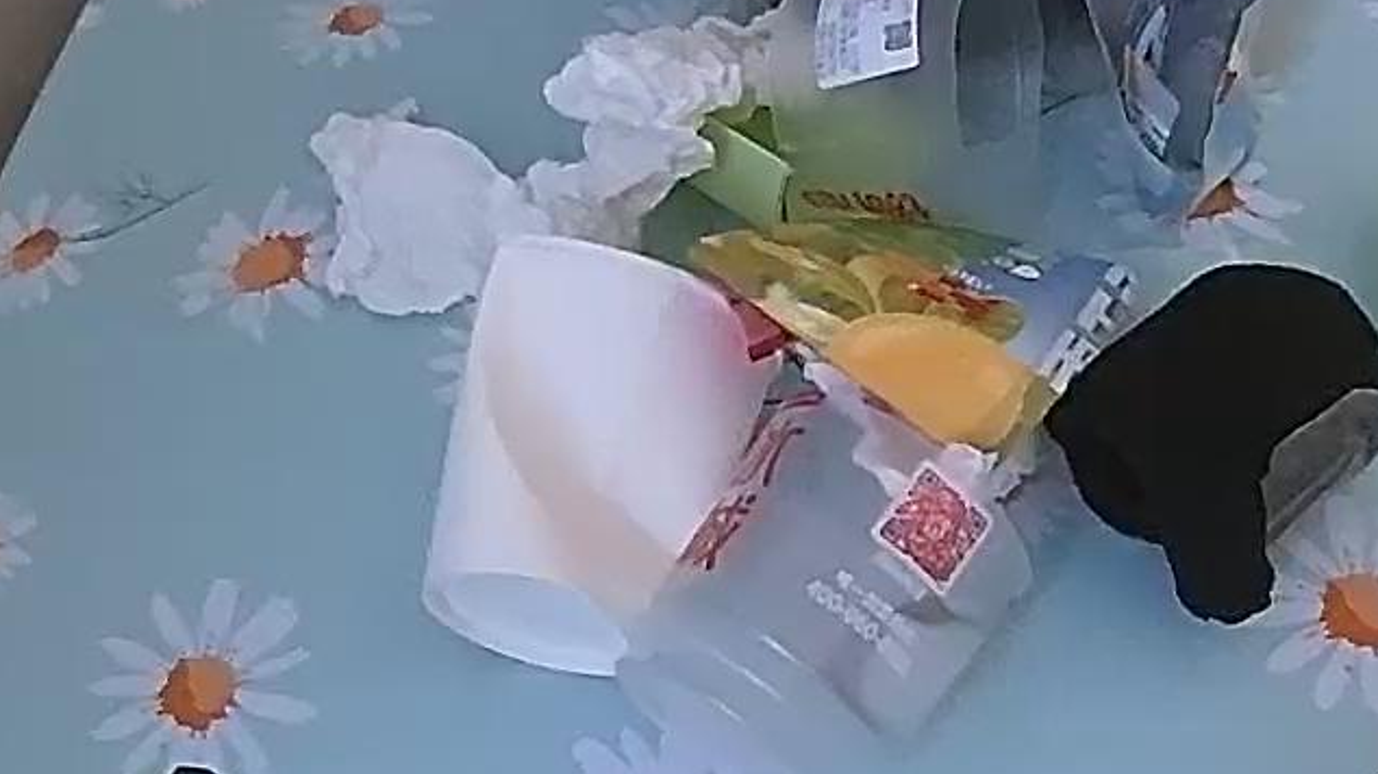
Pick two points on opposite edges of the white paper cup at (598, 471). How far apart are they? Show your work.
True size: about 10.1 cm
Edges: (559, 671), (641, 260)
Size in pixels = sqrt((641 - 559)^2 + (671 - 260)^2) = 419 px
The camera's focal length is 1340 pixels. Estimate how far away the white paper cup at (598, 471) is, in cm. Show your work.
Distance from the camera = focal length * true size / size in pixels = 1340 * 10.1 / 419 = 32.3 cm
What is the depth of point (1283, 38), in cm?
46.7
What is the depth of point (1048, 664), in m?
0.321
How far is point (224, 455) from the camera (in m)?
0.373
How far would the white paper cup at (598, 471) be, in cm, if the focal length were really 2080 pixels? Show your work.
Distance from the camera = focal length * true size / size in pixels = 2080 * 10.1 / 419 = 50.1 cm
